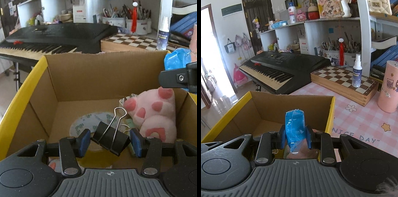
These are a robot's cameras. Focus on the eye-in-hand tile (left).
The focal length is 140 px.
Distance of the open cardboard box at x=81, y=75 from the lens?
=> 256 mm.
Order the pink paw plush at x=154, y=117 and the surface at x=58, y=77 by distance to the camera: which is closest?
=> The pink paw plush at x=154, y=117.
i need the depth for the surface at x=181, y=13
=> 386 mm.
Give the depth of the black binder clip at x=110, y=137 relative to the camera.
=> 145 mm.
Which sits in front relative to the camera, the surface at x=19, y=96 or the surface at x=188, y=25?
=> The surface at x=19, y=96.
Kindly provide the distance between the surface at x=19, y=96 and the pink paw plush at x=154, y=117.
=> 183 mm.
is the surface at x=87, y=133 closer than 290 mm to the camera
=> Yes.
